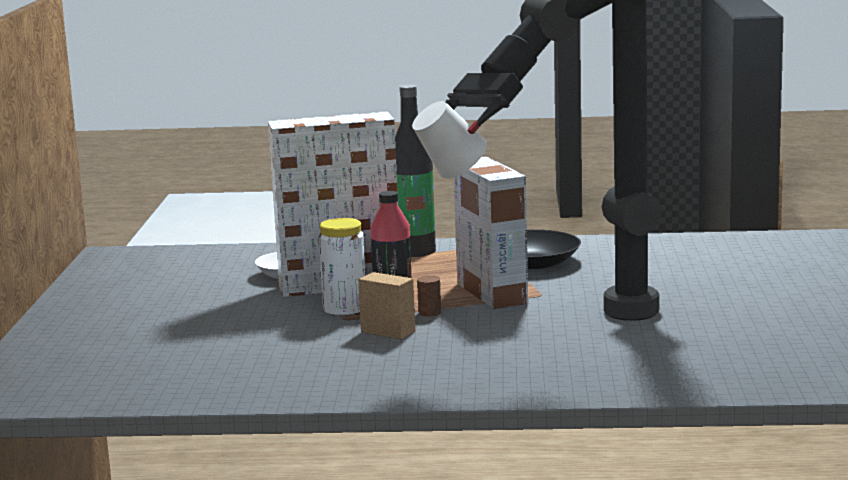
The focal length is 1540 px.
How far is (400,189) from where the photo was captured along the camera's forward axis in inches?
107.04

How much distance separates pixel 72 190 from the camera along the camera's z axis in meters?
2.820

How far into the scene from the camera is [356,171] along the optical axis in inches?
99.29

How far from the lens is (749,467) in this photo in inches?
133.40

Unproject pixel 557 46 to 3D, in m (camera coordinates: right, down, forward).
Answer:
(0.454, -0.658, 5.254)

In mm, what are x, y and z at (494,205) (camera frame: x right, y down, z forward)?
(110, -54, 2408)

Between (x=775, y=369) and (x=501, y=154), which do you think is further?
(x=501, y=154)

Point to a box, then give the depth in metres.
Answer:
(492, 234), 2.419 metres

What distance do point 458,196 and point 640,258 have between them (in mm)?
333

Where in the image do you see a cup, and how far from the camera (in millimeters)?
(448,140), 2193 millimeters

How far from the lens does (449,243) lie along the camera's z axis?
282.6 centimetres

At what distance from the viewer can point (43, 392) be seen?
7.161 ft

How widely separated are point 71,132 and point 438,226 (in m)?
2.646

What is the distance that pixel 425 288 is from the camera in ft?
7.940

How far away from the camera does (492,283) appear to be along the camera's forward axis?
244.2cm

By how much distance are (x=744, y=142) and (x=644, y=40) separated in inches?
49.97

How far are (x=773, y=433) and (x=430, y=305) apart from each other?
1.426 metres

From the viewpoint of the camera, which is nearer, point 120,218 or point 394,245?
point 394,245

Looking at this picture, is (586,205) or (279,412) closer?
(279,412)
